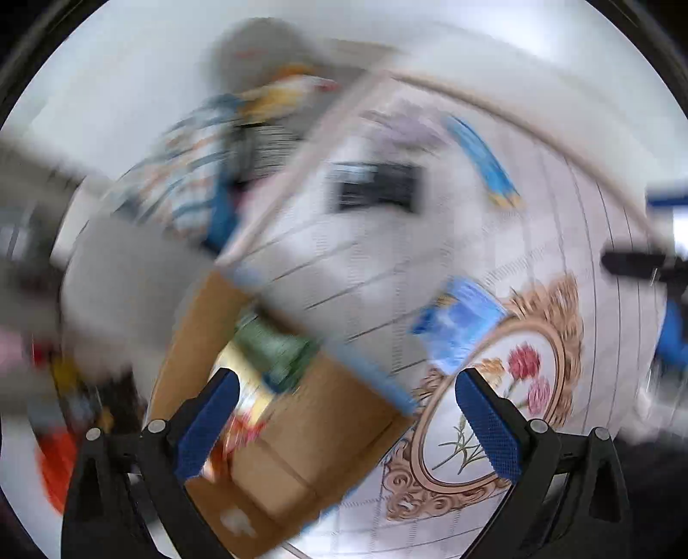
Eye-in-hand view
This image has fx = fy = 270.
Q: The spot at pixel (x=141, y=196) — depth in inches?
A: 25.8
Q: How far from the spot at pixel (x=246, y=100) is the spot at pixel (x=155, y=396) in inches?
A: 37.5
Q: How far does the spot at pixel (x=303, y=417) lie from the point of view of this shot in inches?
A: 12.1
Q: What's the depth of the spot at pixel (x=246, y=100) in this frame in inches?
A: 28.2
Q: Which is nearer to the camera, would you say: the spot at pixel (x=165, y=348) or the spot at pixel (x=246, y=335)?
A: spot at pixel (x=246, y=335)
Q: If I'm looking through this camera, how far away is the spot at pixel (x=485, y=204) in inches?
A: 11.5
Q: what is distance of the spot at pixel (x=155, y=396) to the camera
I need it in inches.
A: 10.2
